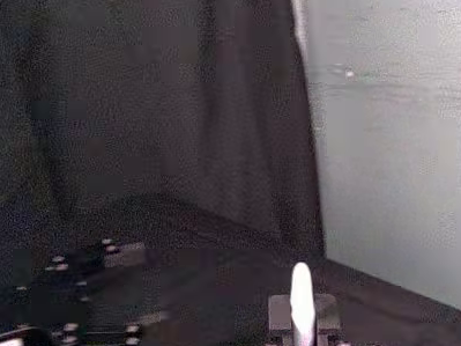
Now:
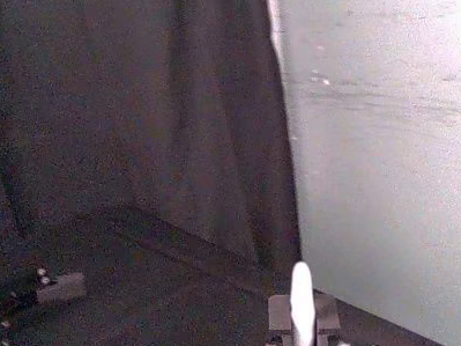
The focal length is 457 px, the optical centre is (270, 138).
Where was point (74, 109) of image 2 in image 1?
[112, 101]
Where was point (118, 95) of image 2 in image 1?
[152, 88]
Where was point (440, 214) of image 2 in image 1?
[459, 199]
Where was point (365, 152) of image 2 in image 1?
[386, 140]
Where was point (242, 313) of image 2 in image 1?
[276, 285]
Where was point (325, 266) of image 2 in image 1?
[347, 251]
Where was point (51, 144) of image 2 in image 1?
[91, 134]
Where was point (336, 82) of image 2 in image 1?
[358, 74]
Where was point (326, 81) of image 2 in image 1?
[348, 73]
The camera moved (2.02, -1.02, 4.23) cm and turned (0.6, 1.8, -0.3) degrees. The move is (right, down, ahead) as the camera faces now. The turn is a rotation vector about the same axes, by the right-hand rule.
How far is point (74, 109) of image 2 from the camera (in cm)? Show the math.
In image 1: (112, 101)
Lens distortion: small
Without the rotation = (112, 101) rotated by (-0.6, -1.8, 0.3) degrees = (96, 105)
Disparity in x = 96 − 74 = 22 px
Pixels from centre = 96 − 270 = -174 px
Depth = (focal length × move right − pixels from centre × move ahead) ÷ disparity = (457 × 2.02 − (-174) × 4.23) ÷ 22 = (923.14 − (-736.02)) ÷ 22 = 1659.16 ÷ 22 = 75.4 cm
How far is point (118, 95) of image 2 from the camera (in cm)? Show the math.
In image 1: (152, 88)
Lens distortion: small
Without the rotation = (152, 88) rotated by (-0.6, -1.8, 0.3) degrees = (137, 92)
Disparity in x = 137 − 118 = 19 px
Pixels from centre = 137 − 270 = -133 px
Depth = (focal length × move right − pixels from centre × move ahead) ÷ disparity = (457 × 2.02 − (-133) × 4.23) ÷ 19 = (923.14 − (-562.59)) ÷ 19 = 1485.73 ÷ 19 = 78.2 cm
